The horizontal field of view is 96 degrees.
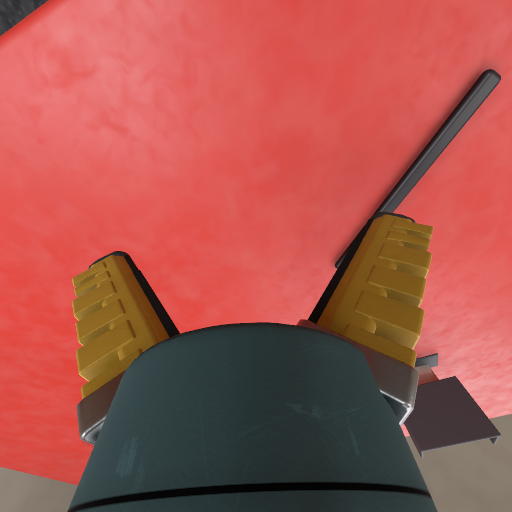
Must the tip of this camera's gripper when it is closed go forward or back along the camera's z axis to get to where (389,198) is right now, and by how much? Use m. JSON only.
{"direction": "forward", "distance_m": 0.194}

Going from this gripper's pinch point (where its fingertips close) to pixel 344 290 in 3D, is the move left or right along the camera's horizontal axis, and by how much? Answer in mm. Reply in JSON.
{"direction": "right", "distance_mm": 31}

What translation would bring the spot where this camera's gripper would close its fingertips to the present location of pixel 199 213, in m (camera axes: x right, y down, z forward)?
(-0.074, -0.059, 0.198)

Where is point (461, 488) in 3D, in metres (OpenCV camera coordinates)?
(2.005, 2.268, 2.253)

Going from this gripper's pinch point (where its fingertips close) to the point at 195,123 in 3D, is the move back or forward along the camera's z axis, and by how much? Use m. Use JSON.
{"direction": "forward", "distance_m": 0.138}

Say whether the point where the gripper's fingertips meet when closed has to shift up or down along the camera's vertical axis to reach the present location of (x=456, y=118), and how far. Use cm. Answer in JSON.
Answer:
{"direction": "up", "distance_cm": 15.5}

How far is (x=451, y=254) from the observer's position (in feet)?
1.27

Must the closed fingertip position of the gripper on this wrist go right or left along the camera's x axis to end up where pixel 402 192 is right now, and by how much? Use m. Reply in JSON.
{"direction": "right", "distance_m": 0.197}

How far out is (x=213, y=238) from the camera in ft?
1.12

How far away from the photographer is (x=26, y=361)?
0.48 meters

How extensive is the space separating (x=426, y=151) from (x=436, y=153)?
0.01 metres

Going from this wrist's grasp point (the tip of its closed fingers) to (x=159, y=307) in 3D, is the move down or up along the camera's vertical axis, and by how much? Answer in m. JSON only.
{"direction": "down", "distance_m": 0.017}

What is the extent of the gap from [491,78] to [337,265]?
265 mm

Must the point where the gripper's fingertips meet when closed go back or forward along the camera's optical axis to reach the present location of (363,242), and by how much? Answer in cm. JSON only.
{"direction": "back", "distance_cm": 2.9}

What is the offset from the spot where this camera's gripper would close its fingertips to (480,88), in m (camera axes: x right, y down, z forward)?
(0.241, -0.178, 0.126)

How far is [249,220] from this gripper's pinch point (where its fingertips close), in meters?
0.21

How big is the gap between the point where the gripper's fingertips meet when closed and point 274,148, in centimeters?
20.5

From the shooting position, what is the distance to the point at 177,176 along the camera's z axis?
287mm

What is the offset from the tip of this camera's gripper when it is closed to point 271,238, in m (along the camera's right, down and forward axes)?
(0.027, -0.027, 0.229)
